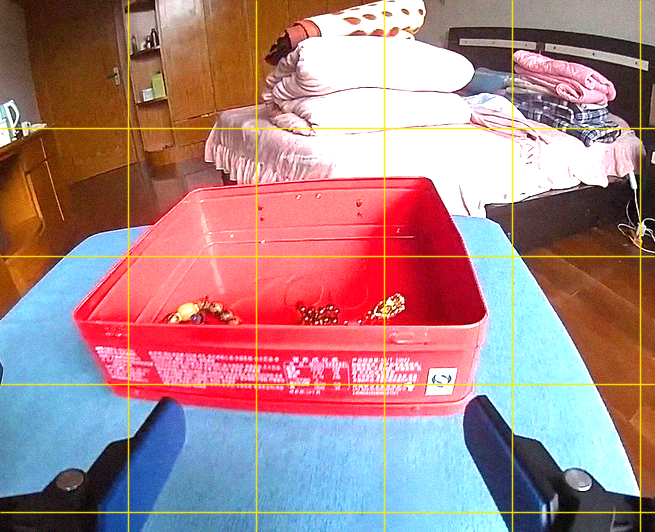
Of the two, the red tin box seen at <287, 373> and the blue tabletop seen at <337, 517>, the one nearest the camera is the blue tabletop.
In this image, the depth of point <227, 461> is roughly 0.189 meters.
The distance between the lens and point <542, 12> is 1.946 meters.
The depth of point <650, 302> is 1.061 meters.
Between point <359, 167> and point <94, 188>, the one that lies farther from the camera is point <94, 188>.
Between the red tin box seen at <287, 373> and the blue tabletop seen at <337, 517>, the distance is 0.081 meters.
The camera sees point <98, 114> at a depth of 3.110 meters.
